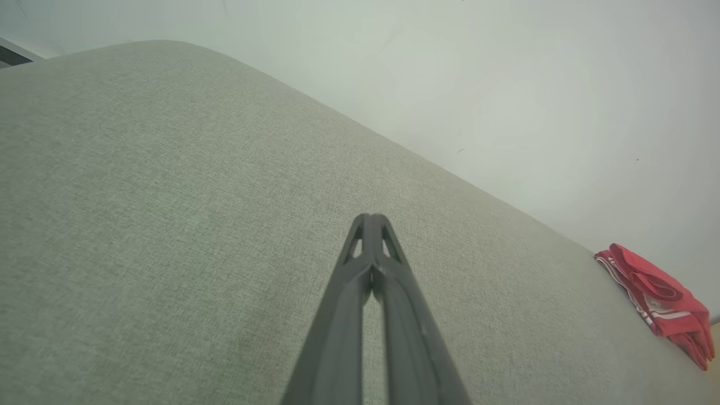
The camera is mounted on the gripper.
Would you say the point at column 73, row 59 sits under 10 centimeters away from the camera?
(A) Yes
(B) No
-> B
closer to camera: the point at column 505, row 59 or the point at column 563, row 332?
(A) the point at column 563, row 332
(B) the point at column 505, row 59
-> A
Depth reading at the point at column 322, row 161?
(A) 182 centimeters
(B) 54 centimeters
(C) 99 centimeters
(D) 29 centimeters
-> D
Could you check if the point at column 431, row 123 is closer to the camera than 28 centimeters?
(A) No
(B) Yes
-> A
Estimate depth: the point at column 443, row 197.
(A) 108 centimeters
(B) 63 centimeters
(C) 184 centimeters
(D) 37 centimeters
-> D
